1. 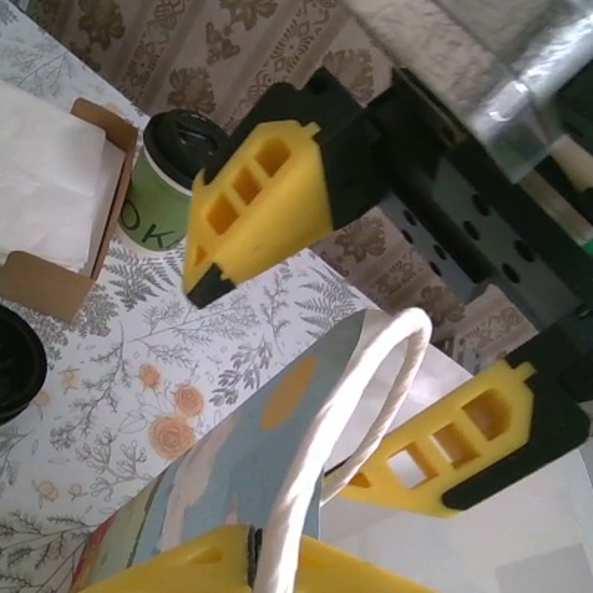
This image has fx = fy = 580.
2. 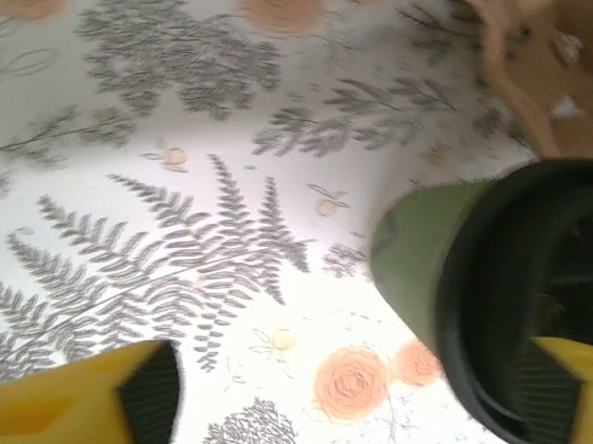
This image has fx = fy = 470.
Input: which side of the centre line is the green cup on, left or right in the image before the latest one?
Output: left
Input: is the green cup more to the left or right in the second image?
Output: right
